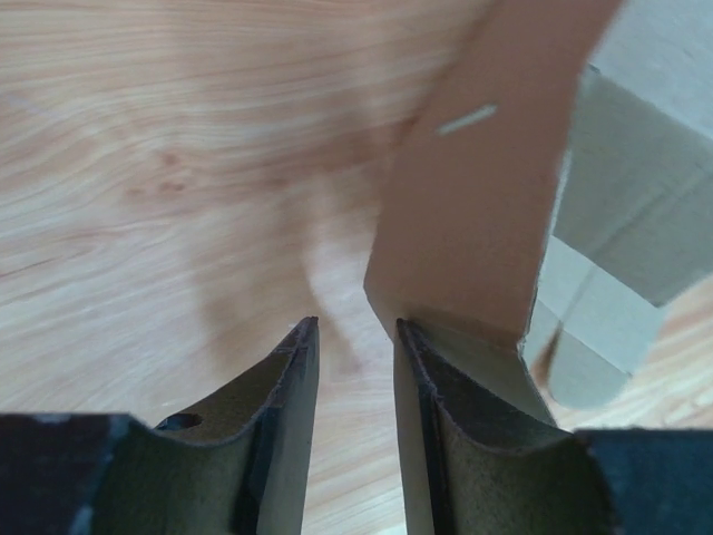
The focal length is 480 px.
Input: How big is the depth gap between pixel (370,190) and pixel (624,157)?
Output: 11.1 centimetres
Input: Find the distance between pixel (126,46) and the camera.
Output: 18.9 centimetres
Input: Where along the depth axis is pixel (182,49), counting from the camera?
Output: 19.4 centimetres
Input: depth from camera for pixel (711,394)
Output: 27.9 centimetres
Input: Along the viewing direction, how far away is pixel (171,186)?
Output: 19.4 centimetres
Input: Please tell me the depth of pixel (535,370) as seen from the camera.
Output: 24.4 centimetres
